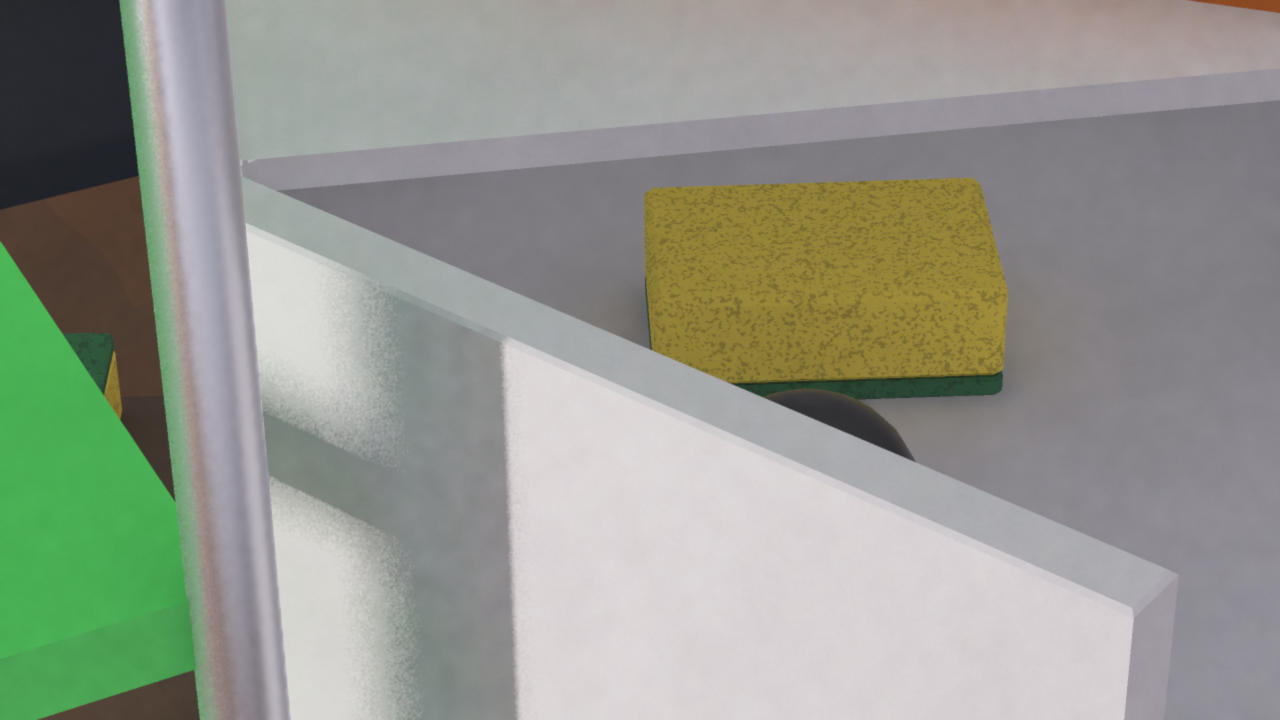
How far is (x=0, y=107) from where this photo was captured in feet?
4.849

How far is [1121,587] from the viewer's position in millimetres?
517

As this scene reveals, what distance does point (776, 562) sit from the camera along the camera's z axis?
559 mm

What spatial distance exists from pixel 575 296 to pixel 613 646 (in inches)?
13.29

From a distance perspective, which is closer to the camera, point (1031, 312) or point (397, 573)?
point (397, 573)

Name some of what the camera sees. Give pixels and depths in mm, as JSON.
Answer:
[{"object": "sponge", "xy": [829, 286], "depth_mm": 868}]

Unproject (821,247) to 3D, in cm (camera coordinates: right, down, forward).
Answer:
(4.9, -3.1, 88.5)

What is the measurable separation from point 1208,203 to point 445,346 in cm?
43.1

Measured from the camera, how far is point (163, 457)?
1.193m

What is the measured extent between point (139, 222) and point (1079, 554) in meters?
0.857

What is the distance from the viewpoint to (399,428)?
1.998 feet

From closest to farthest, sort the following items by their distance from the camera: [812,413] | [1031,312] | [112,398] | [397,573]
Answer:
[397,573], [812,413], [1031,312], [112,398]

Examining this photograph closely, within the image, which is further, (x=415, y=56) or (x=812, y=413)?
(x=812, y=413)

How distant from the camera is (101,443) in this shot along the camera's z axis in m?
0.625

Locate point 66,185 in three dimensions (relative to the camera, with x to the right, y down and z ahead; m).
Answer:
(-0.267, -0.081, 1.514)

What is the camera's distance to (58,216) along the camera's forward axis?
1.335m

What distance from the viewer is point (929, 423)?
874mm

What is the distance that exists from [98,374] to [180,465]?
0.622 m
